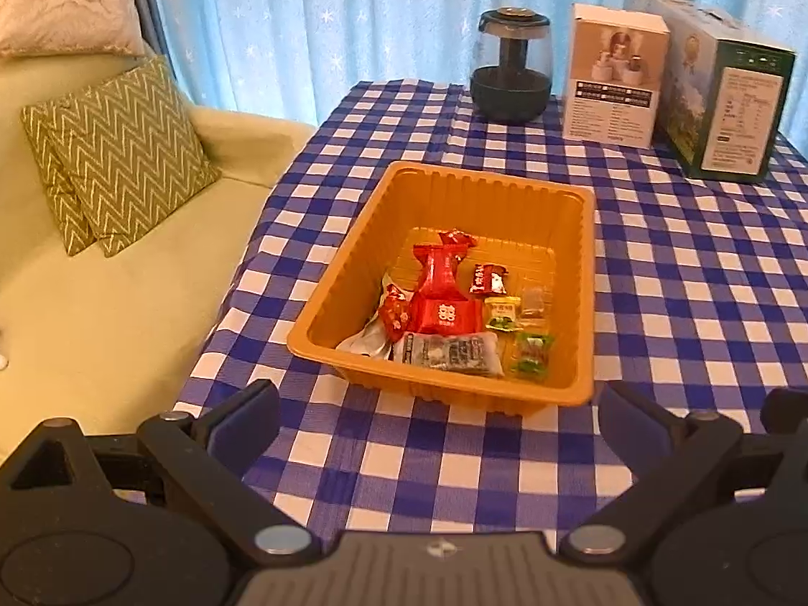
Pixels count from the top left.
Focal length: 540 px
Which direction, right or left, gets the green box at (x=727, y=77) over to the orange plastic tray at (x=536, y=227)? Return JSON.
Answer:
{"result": "left"}
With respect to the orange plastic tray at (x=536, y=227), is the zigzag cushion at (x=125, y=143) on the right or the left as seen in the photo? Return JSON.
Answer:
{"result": "left"}
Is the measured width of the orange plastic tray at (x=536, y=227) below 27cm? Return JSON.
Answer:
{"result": true}
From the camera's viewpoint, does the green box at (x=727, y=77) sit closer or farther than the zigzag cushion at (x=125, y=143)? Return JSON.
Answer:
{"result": "closer"}
